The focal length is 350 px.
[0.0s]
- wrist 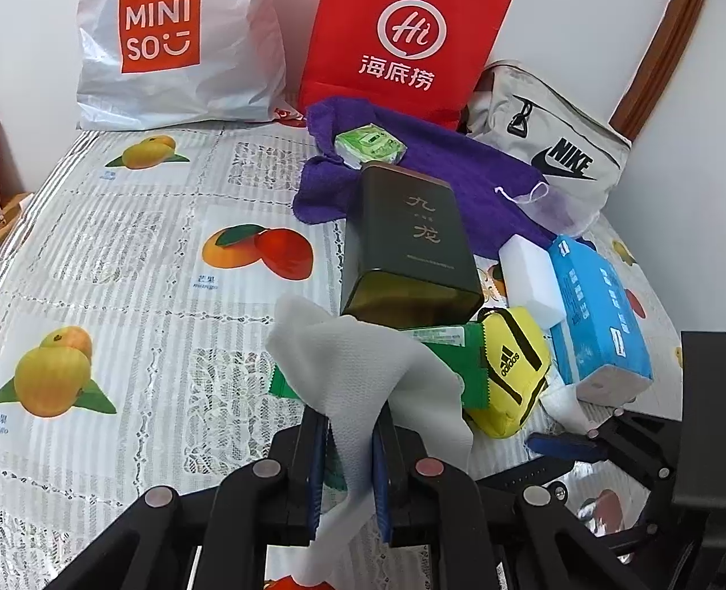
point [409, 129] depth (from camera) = 43 cm
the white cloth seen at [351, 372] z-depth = 10 cm
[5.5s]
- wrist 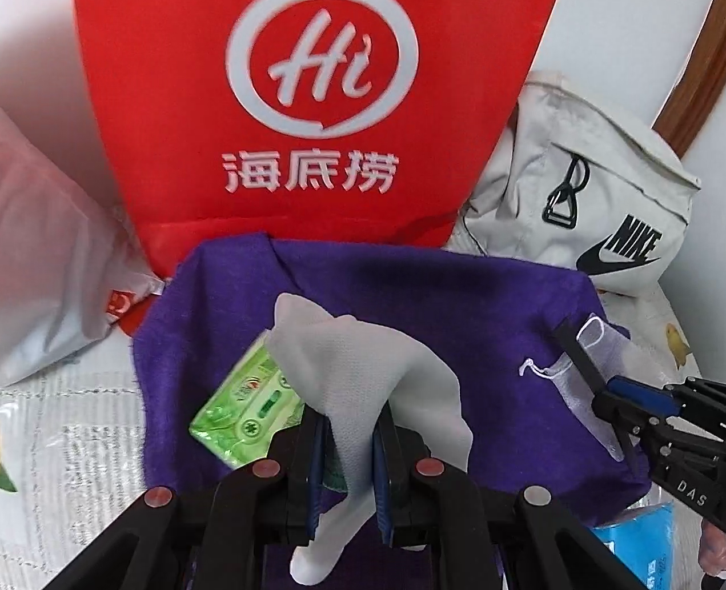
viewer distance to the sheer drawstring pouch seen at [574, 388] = 24 cm
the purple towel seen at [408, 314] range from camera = 25 cm
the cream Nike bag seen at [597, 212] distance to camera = 25 cm
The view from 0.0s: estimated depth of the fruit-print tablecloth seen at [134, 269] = 21 cm
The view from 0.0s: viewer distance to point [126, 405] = 15 cm
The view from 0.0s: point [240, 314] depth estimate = 21 cm
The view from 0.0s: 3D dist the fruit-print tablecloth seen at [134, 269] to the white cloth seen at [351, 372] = 19 cm
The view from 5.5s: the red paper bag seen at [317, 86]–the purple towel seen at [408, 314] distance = 16 cm
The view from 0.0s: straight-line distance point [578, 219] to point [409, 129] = 25 cm
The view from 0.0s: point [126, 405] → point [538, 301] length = 31 cm
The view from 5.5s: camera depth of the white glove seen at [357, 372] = 10 cm
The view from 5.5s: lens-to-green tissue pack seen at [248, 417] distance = 16 cm
